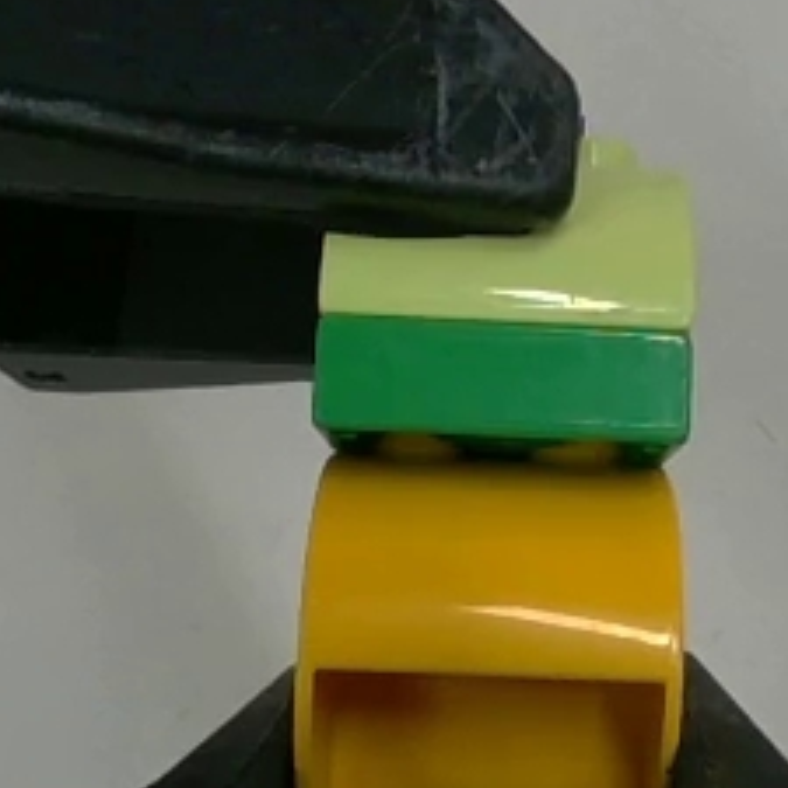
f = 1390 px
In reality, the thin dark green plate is ten millimetres wide.
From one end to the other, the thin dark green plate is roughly thirty-two millimetres.
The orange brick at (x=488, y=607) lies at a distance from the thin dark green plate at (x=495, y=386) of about nineteen millimetres.
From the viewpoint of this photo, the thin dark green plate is one hundred eighteen millimetres away.
